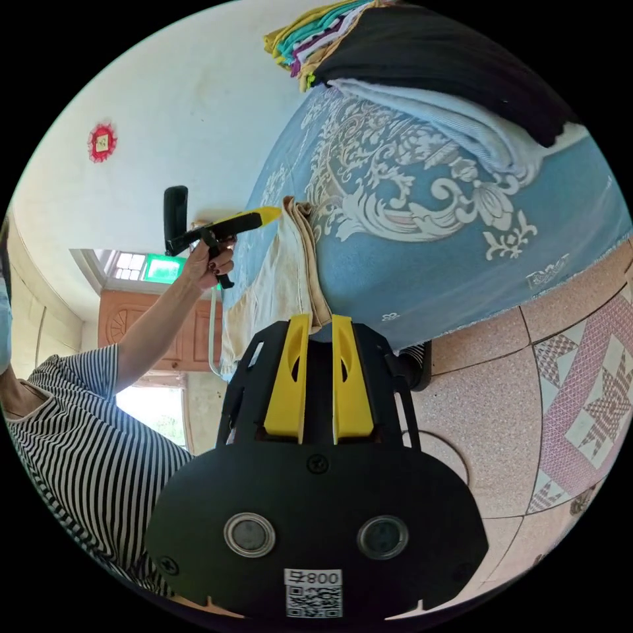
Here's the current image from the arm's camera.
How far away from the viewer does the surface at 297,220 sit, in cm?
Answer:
About 34.0 centimeters
